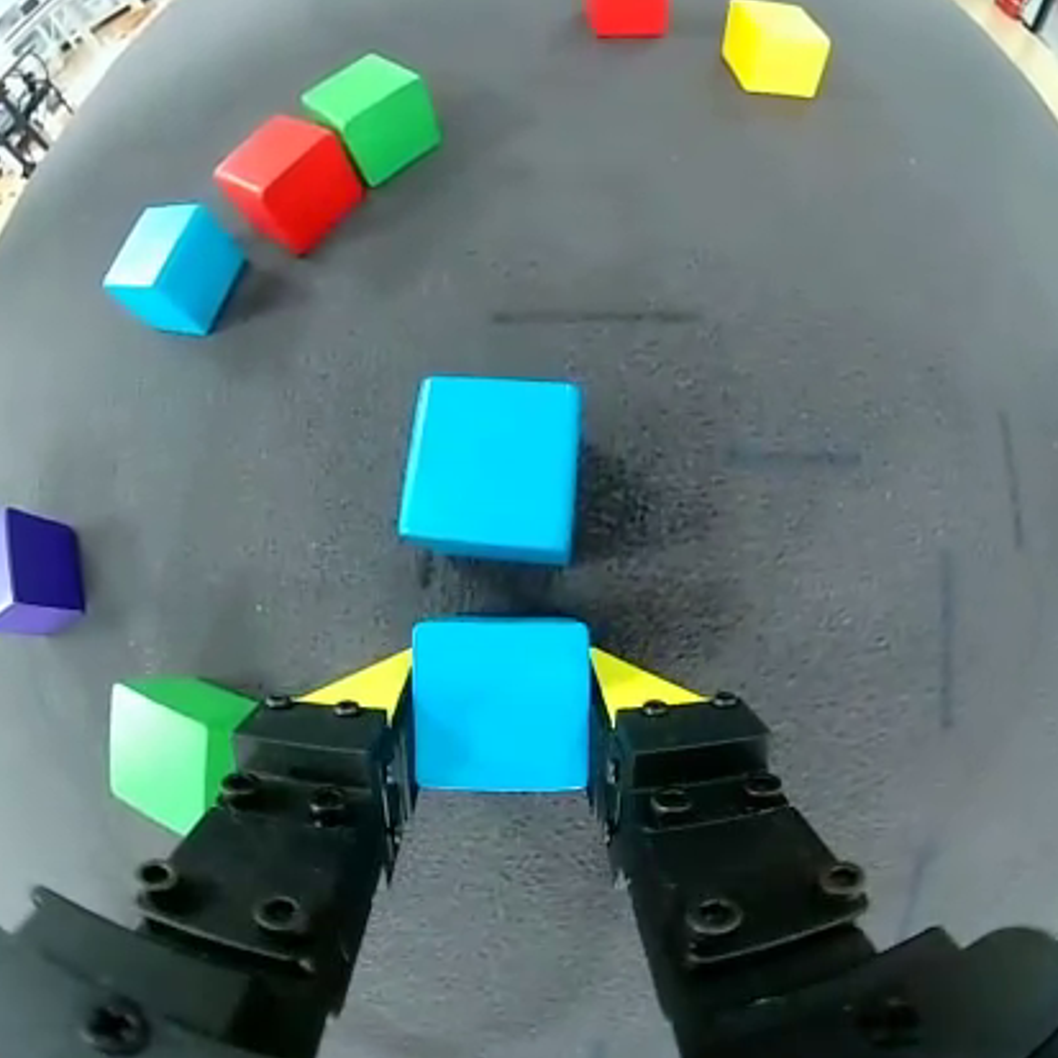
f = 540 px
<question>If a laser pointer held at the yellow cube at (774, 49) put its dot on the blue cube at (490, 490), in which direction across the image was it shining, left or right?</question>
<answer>left</answer>
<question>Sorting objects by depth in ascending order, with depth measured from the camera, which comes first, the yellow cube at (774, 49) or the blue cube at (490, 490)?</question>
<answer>the blue cube</answer>
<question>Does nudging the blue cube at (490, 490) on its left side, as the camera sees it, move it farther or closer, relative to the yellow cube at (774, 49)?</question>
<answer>closer</answer>
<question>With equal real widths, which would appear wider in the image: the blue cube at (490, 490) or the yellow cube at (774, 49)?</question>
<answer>the blue cube</answer>
